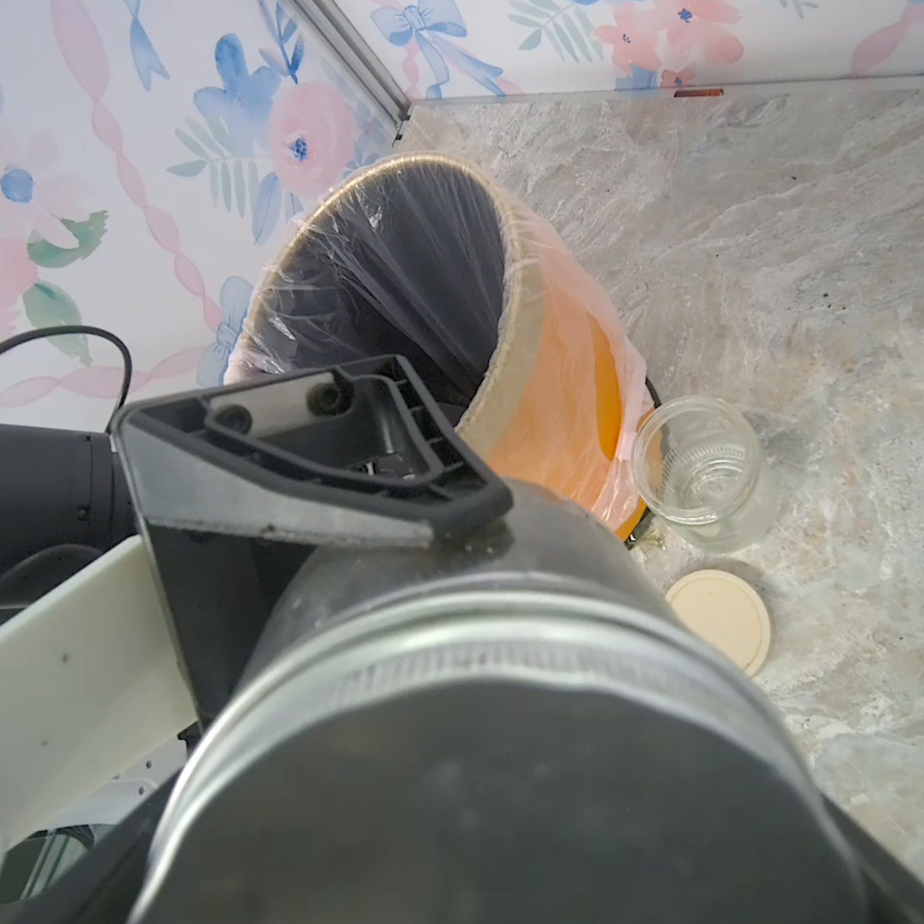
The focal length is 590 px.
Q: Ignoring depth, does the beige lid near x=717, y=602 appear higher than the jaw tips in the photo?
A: yes
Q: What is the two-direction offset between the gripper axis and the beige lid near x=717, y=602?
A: 167 mm to the right / 202 mm down
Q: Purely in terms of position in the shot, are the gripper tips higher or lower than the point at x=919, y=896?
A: higher
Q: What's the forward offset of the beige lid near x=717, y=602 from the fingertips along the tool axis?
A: roughly 301 mm
